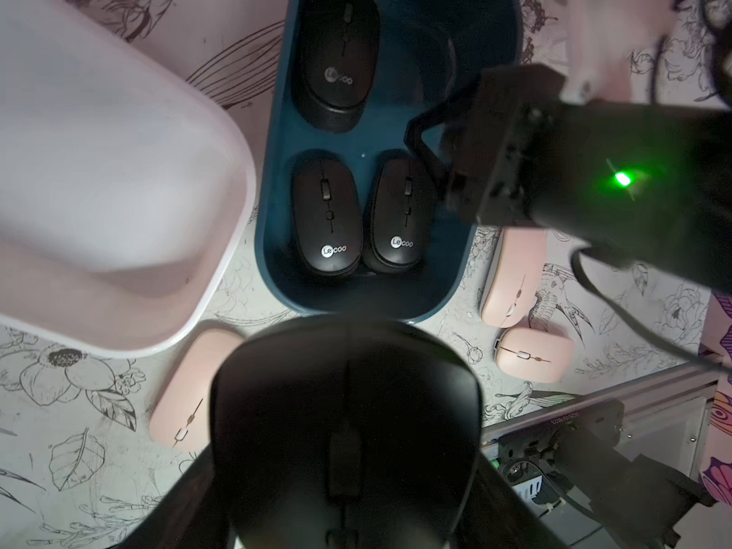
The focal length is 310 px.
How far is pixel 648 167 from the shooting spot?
121 mm

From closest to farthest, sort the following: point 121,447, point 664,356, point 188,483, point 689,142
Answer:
point 188,483 < point 689,142 < point 121,447 < point 664,356

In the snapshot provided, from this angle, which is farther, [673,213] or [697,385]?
[697,385]

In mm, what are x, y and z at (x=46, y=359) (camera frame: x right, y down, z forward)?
(-254, 63, 227)

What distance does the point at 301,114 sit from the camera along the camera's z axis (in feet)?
0.78

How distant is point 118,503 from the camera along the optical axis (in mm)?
271

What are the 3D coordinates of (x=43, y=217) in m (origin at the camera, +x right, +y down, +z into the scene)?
(-0.233, -0.038, 0.204)

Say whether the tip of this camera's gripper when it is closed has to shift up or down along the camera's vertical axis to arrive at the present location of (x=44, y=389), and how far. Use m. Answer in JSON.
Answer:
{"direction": "down", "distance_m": 0.038}

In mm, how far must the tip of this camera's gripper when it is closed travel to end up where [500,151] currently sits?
129

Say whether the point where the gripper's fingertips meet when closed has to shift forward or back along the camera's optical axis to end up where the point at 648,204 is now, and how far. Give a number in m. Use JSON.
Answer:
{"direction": "forward", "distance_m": 0.026}

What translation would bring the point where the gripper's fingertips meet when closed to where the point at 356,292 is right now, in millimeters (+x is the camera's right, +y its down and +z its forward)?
(-3, -35, 164)

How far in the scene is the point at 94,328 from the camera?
0.616 ft

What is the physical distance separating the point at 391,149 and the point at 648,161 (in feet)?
0.61

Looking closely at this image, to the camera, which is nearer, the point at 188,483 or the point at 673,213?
the point at 188,483

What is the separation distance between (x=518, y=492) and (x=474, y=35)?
0.968 ft

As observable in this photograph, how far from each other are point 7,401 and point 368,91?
362 millimetres

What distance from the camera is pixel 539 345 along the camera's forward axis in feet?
1.19

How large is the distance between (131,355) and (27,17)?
0.20 meters

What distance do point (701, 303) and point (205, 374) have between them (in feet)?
2.13

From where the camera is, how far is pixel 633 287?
16.69 inches

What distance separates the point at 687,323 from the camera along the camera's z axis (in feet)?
1.56

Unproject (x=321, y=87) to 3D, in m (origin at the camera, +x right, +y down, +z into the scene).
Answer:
(-0.033, -0.128, 0.221)

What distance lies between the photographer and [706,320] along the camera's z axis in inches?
19.26

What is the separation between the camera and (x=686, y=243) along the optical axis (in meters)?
0.11

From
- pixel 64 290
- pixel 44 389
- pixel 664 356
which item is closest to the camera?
pixel 64 290

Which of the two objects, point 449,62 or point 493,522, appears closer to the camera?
point 493,522

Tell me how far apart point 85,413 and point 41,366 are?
0.05 metres
